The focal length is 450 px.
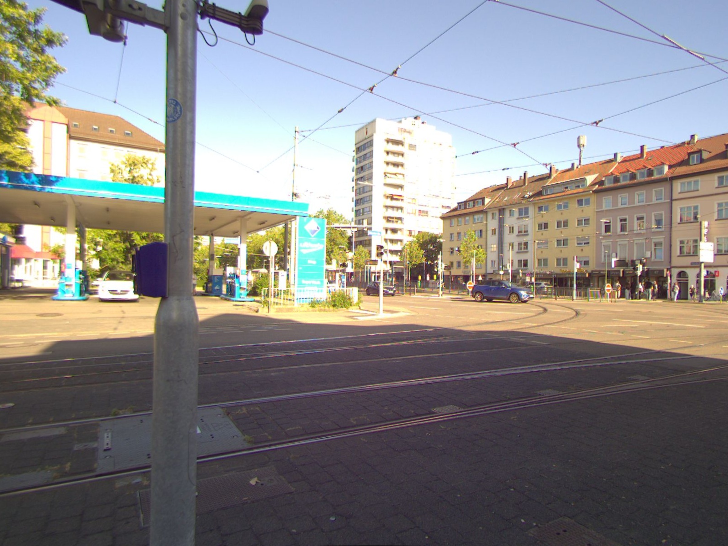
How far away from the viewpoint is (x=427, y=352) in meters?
8.02

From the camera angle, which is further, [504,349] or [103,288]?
[103,288]

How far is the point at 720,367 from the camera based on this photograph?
7.05 m

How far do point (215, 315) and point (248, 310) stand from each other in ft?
6.23

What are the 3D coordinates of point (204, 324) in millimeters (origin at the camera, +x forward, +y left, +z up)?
(13669, 4855, -1508)

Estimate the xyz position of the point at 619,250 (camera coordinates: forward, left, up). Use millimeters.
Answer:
(59849, -34394, 2997)

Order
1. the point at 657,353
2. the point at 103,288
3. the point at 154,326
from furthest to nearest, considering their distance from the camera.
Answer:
the point at 103,288 > the point at 154,326 > the point at 657,353

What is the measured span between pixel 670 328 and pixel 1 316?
20.0 m

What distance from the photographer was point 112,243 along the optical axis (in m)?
42.8

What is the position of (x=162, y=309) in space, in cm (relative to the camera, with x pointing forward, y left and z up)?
(1703, 759, -134)

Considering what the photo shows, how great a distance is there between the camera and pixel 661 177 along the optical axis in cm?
5512

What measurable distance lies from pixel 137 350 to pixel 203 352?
1.13 meters

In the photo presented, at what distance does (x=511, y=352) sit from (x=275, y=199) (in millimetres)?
17660

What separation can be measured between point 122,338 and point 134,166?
181 feet

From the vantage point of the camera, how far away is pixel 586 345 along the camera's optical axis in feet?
30.0

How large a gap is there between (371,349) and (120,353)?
14.1 feet

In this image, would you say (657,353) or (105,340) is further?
(105,340)

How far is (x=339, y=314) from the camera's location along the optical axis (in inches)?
683

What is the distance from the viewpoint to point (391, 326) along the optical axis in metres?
12.7

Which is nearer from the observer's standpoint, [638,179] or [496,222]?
[638,179]

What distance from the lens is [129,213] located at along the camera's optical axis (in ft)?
87.4

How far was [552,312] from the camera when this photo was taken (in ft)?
58.6

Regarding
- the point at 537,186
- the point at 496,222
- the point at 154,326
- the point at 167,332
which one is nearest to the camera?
the point at 167,332
